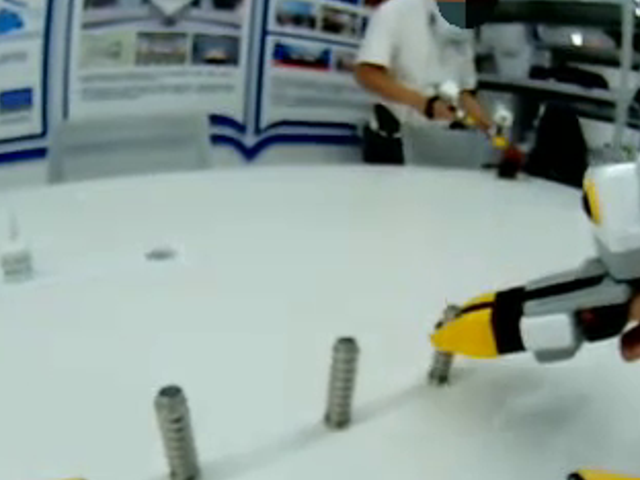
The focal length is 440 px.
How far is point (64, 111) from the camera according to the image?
1753 mm

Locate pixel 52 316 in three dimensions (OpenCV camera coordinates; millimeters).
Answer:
(-239, 63, 331)

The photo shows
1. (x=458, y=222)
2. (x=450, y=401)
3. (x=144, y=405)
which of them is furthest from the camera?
(x=458, y=222)

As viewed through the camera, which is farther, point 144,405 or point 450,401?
point 450,401

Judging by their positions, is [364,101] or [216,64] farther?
[364,101]

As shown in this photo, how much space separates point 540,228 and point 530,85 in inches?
69.89

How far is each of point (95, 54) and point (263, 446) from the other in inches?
82.80

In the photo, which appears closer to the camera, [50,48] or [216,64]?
[50,48]

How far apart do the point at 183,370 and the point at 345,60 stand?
8.284 ft

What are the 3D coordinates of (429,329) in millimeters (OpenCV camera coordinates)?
(96, 77, 368)

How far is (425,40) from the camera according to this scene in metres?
1.49

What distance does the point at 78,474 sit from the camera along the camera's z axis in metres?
0.18

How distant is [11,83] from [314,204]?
5.744 feet

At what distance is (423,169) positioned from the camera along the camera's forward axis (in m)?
1.42

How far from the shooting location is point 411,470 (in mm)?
209

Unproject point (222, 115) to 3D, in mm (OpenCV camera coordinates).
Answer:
(-515, -666, 2219)

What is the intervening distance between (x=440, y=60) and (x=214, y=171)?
3.259ft

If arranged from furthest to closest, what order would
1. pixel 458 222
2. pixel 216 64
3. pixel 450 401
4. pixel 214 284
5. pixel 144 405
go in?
1. pixel 216 64
2. pixel 458 222
3. pixel 214 284
4. pixel 450 401
5. pixel 144 405

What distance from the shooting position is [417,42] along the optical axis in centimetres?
148.6

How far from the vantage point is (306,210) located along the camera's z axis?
74.1 cm

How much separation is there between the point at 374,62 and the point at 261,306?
1323 mm

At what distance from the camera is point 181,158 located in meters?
1.08

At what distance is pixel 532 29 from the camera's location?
319.2 centimetres
